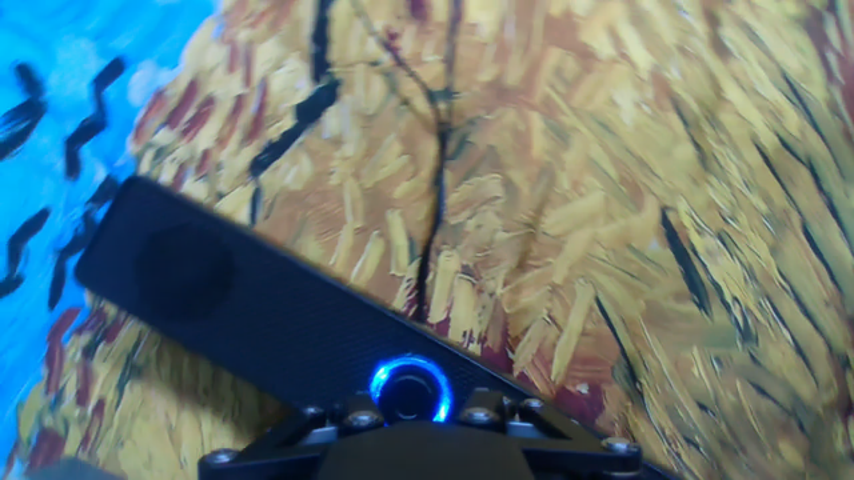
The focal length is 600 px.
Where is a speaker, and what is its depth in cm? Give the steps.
Position in the image: (176, 264)
Edge pixels: (101, 224), (447, 417)
Size in pixels = √((447 - 101)² + (417 - 224)²) = 396 px
True size ≈ 17.0 cm
Distance = focal length · true size / size in pixels = 600 · 17.0 / 396 = 25.8 cm
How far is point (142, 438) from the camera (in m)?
0.307
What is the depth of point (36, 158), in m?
0.316
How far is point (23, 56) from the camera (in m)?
0.320
